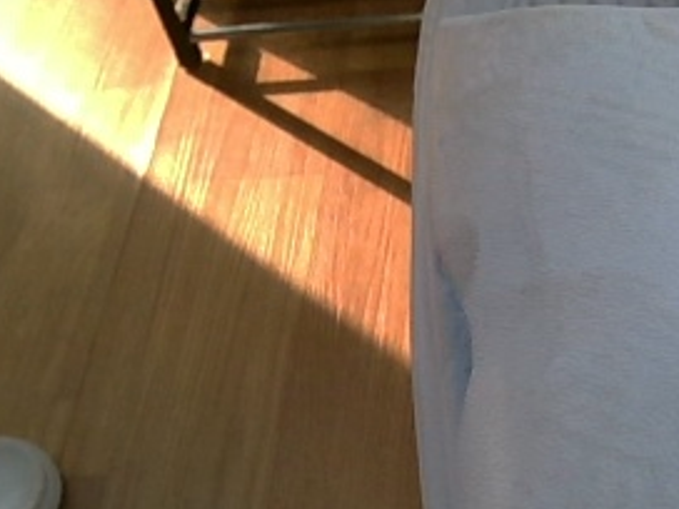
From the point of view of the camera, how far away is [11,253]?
2.526 feet

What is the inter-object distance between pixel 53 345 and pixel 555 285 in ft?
2.149

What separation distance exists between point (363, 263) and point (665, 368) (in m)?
0.618

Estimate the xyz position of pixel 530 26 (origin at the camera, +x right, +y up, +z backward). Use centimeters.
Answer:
(2.1, 2.5, -11.3)

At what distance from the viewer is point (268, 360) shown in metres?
0.657

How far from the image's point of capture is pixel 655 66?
103 mm

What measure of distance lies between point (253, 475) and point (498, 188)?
0.527 meters

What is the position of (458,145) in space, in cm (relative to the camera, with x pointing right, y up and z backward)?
(1.3, 1.1, -10.5)

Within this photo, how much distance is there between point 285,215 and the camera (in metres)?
0.739

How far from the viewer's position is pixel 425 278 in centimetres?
10.4

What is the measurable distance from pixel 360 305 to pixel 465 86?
562 mm

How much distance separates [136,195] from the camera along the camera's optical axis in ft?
2.568

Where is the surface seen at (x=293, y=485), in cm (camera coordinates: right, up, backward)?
(-2.7, -13.8, -58.8)

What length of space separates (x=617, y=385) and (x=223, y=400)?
1.919 ft

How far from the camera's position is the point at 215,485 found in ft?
1.991

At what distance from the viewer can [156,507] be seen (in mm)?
607

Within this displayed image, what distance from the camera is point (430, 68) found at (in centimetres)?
12.0
